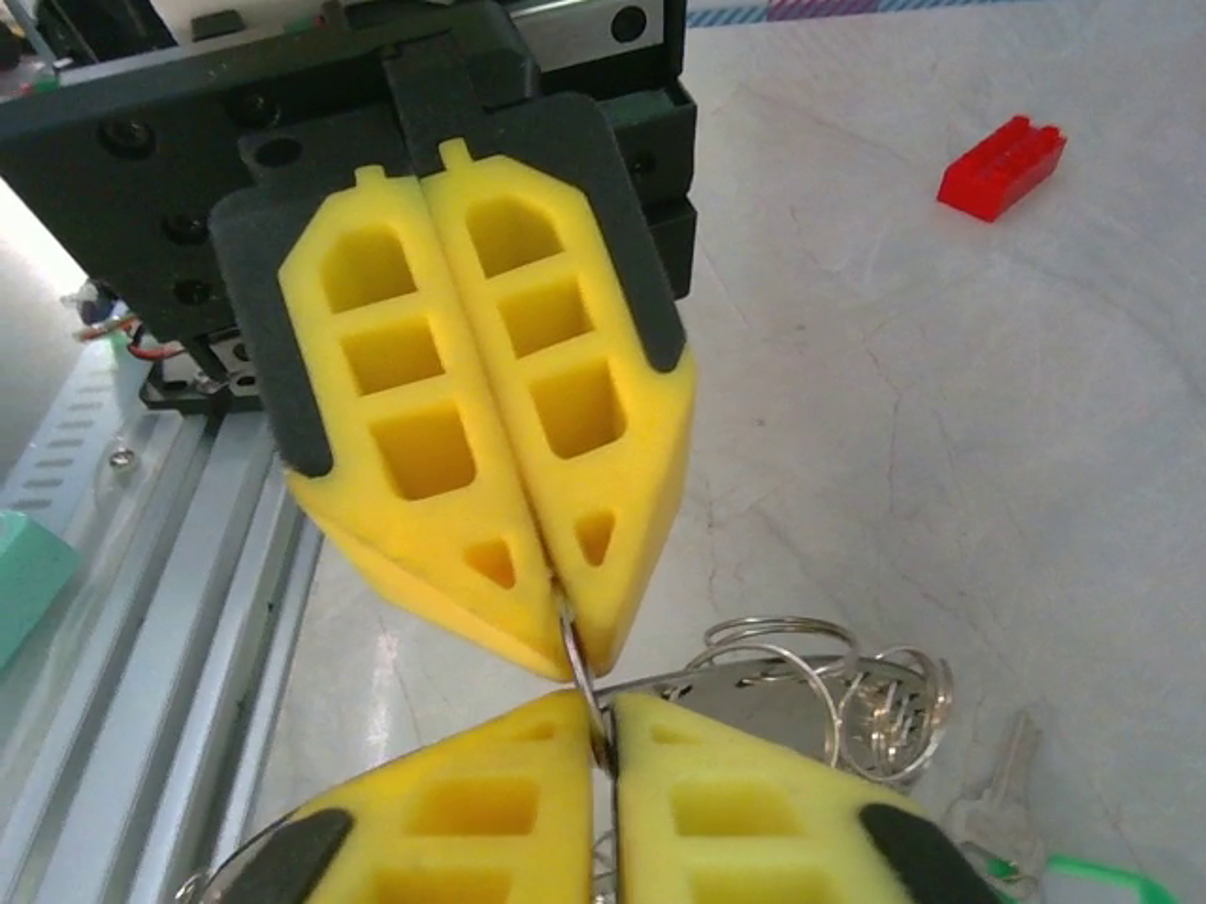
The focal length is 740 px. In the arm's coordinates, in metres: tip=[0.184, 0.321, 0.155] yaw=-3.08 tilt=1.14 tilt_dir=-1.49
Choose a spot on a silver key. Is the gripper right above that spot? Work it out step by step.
Silver key: at (990, 823)
Going straight down, the gripper lands at: (606, 733)
Gap right in the picture ≈ 0.104 m
Gap up in the picture ≈ 0.019 m (measured in the arm's xy plane; from this camera angle, the point appears below the landing spot)
Picture right, in the arm's axes = (cos(yaw), sin(yaw)) = (cos(-3.08), sin(-3.08)) = (-0.998, -0.062)
Picture up, in the arm's axes = (-sin(yaw), cos(yaw)) = (0.062, -0.998)
Move = gap right × picture right + gap up × picture up = 0.104 × (-0.998, -0.062) + 0.019 × (0.062, -0.998) = (-0.103, -0.025) m
New position = tip + move = (0.184, 0.321) + (-0.103, -0.025) = (0.081, 0.296) m
Length of the move = √((-0.103)² + (-0.025)²) = 0.106 m
Lined up (within 0.02 m)? 0.106 ≥ 0.02, so no
